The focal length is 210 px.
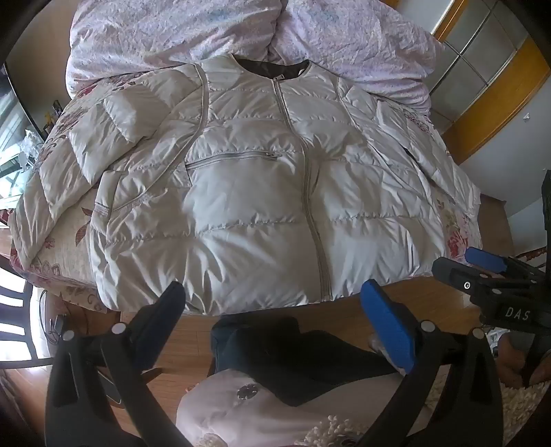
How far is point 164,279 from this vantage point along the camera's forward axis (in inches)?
7.38

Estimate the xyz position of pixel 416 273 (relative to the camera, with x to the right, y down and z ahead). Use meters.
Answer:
(0.214, 0.073, 0.261)

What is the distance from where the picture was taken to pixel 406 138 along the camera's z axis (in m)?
0.378

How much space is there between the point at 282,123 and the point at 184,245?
0.253m

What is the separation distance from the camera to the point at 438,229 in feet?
0.984

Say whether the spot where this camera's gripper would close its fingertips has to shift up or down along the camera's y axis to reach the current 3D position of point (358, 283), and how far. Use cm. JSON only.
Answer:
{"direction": "down", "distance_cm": 3.7}

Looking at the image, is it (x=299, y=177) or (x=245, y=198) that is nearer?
(x=245, y=198)

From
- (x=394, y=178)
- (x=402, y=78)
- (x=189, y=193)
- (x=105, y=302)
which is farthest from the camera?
(x=402, y=78)

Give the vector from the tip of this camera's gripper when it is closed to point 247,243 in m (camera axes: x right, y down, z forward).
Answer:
(-0.028, -0.015, 0.087)

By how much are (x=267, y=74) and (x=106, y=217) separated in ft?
1.424

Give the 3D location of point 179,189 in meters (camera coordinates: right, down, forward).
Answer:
(-0.121, -0.045, 0.247)

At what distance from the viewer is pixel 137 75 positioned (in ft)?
1.190

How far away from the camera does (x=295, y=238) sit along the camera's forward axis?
238mm

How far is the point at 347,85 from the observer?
0.446m

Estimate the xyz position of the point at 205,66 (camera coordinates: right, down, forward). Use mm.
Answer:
(-155, -353, 356)

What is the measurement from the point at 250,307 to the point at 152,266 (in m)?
0.111

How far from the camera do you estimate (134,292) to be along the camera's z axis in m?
0.175

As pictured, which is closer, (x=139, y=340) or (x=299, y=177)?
(x=139, y=340)

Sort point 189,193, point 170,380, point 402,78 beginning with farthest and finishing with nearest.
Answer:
point 170,380 > point 402,78 > point 189,193

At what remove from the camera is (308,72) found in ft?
1.376

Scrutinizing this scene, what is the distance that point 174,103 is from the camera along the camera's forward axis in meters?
0.308

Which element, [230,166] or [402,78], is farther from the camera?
[402,78]

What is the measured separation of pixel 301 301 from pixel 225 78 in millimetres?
435

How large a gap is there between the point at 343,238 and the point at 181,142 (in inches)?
10.14

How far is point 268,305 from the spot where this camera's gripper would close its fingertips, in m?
0.092

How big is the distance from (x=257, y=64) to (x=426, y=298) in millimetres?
1405

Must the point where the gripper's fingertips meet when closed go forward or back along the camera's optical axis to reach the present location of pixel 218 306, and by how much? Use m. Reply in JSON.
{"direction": "forward", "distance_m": 0.063}
